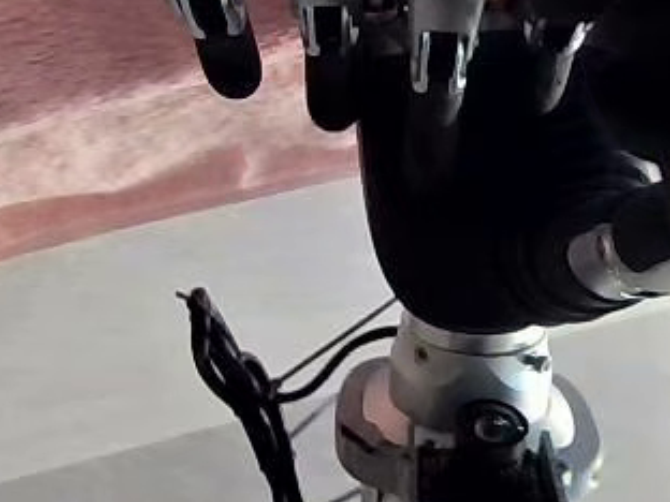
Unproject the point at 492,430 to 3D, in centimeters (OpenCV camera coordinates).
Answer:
(5.0, 5.6, 20.2)

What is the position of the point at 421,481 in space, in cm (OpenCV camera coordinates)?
(2.8, 7.1, 20.5)

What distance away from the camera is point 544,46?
0.148m

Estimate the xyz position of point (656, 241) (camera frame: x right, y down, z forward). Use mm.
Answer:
(71, -2, 134)

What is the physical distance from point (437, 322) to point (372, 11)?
0.091 metres

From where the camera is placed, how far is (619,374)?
2.480 ft

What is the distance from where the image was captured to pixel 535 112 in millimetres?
160

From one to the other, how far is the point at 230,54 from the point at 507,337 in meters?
0.111

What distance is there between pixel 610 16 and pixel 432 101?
9.0cm

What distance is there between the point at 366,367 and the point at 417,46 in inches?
4.95

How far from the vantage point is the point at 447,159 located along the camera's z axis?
0.565ft

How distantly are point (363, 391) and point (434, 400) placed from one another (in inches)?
1.24

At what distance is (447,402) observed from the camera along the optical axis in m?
0.208

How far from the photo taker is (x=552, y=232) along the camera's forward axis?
16.1cm

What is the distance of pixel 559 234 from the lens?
160 millimetres

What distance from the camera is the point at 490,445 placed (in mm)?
201

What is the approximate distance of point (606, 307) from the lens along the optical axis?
0.161m
